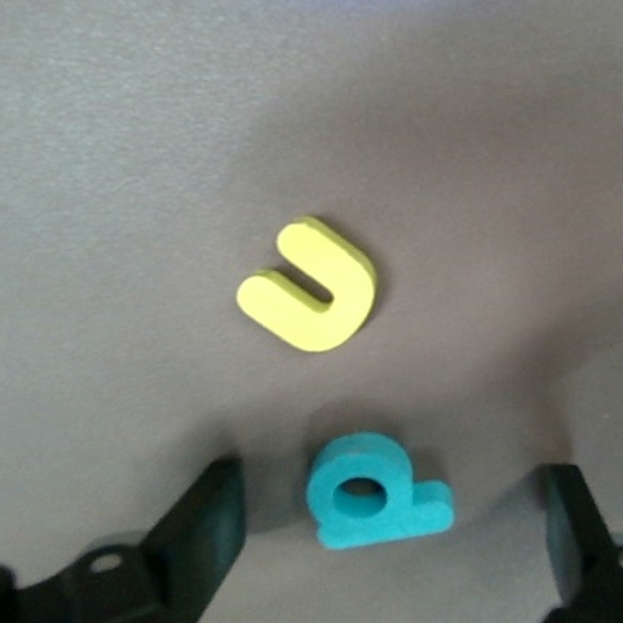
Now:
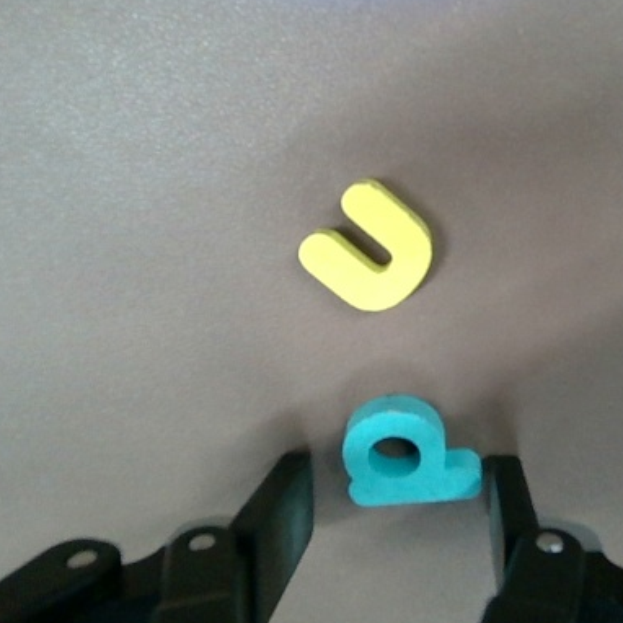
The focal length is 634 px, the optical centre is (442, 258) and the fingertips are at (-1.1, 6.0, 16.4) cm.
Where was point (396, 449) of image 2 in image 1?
[361, 488]
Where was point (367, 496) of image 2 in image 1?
[336, 539]
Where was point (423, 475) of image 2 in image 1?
[391, 512]
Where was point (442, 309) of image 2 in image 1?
[393, 341]
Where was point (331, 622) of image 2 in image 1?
out of view
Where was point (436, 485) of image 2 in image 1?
[405, 521]
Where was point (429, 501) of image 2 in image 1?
[400, 538]
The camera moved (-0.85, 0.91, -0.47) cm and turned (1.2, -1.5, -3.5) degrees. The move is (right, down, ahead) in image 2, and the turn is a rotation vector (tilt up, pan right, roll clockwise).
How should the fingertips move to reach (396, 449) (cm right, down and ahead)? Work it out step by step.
In image 1: (361, 488)
Lens distortion: small
With the camera's turn undone = (361, 488) rotated by (-1.2, 1.5, 3.5) degrees = (363, 497)
Parallax in y = 497 − 449 = 48 px
Pixels from centre = 497 − 258 = 239 px
Depth = (focal length × move down − pixels from centre × move ahead) ÷ parallax = (634 × 0.91 − 239 × (-0.47)) ÷ 48 = (576.94 − (-112.33)) ÷ 48 = 689.27 ÷ 48 = 14.4 cm
Right of the camera = (x − centre x) × depth ÷ focal length = (396 − 442) × 14.4 ÷ 634 = -1.0 cm
Down from the camera = (y − centre y) × depth ÷ focal length = (449 − 258) × 14.4 ÷ 634 = 4.3 cm
Offset = (right, down, depth) − fingertips = (-1.0, 4.3, 14.4) − (-1.1, 6.0, 16.4) = (0.1, -1.7, -2.0) cm
If I closed now, would that point be between the fingertips? no
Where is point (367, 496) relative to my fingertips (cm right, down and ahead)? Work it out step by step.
In image 1: (336, 539)
Lens distortion: small
With the camera's turn undone = (336, 539) rotated by (-1.2, 1.5, 3.5) degrees = (335, 547)
Parallax in y = 547 − 496 = 51 px
Pixels from centre = 547 − 258 = 289 px
Depth = (focal length × move down − pixels from centre × move ahead) ÷ parallax = (634 × 0.91 − 289 × (-0.47)) ÷ 51 = (576.94 − (-135.83)) ÷ 51 = 712.77 ÷ 51 = 14.0 cm
Right of the camera = (x − centre x) × depth ÷ focal length = (367 − 442) × 14.0 ÷ 634 = -1.7 cm
Down from the camera = (y − centre y) × depth ÷ focal length = (496 − 258) × 14.0 ÷ 634 = 5.3 cm
Offset = (right, down, depth) − fingertips = (-1.7, 5.3, 14.0) − (-1.1, 6.0, 16.4) = (-0.6, -0.7, -2.4) cm
If I closed now, would that point be between the fingertips? yes
